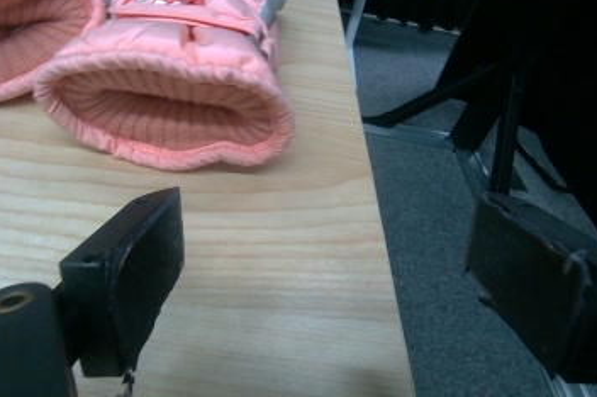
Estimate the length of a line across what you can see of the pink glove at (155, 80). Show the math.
Real size ≈ 8.9 cm
Edges: (36, 80), (275, 80)
Size in the image = 275 − 36 = 239 px
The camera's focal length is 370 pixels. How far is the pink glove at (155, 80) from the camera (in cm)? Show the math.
Depth = focal length × real size ÷ size in the image = 370 × 8.9 ÷ 239 = 13.8 cm
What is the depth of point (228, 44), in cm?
14.1
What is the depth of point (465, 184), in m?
1.191
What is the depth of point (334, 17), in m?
0.328
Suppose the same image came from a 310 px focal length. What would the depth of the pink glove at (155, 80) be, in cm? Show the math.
Depth = focal length × real size ÷ size in the image = 310 × 8.9 ÷ 239 = 11.5 cm
